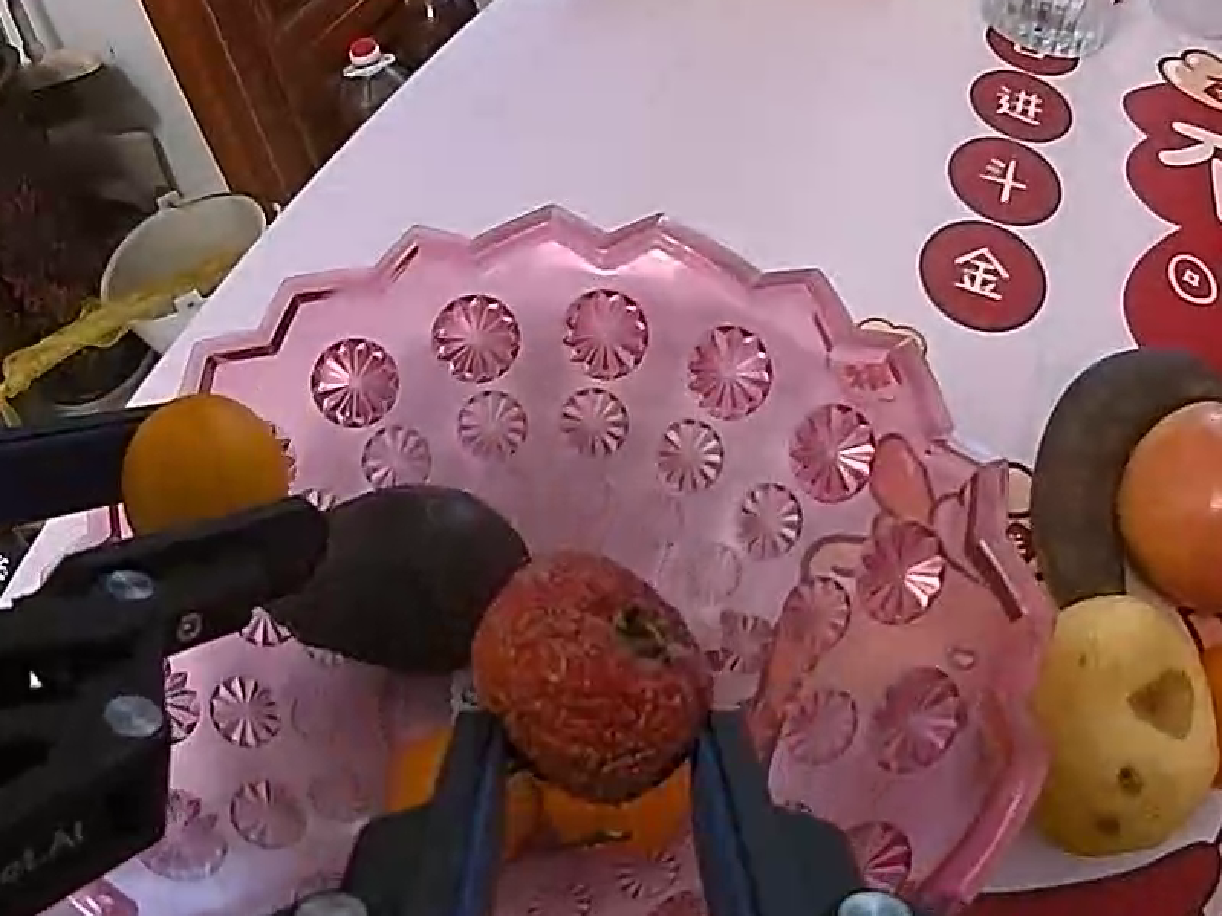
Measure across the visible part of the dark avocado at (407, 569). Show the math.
Physical size ~ 5.7 cm
Edge pixels: (356, 660), (453, 490)
Apparent size = sqrt((453 - 356)**2 + (660 - 490)**2) = 196 px
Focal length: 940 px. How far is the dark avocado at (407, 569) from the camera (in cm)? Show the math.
Distance = focal length * physical size / apparent size = 940 * 5.7 / 196 = 27.3 cm
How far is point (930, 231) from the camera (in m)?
0.376
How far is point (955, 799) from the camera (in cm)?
20.6
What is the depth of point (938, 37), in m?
0.453
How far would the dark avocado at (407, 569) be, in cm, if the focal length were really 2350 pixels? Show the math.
Distance = focal length * physical size / apparent size = 2350 * 5.7 / 196 = 68.3 cm
